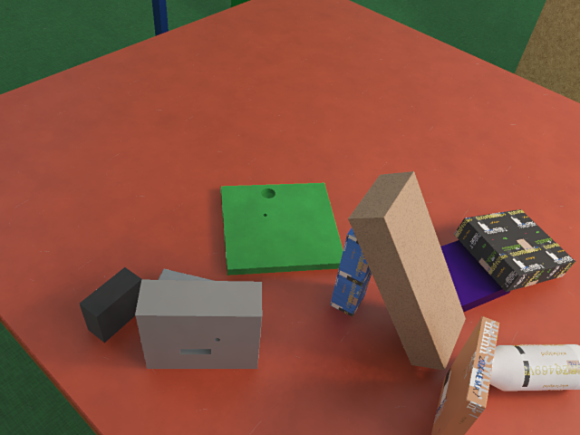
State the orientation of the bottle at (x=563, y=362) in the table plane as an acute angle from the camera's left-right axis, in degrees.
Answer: roughly 4 deg
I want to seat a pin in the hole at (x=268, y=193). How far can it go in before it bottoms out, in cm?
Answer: roughly 0.9 centimeters
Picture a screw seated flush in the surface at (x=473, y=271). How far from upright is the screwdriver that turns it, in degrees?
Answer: roughly 0 deg
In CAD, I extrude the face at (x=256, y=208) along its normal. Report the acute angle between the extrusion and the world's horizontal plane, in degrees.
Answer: roughly 90 deg
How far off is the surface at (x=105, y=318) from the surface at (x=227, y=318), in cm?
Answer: roughly 17.4 centimeters
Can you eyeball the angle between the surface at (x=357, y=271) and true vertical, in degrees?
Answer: roughly 0 deg
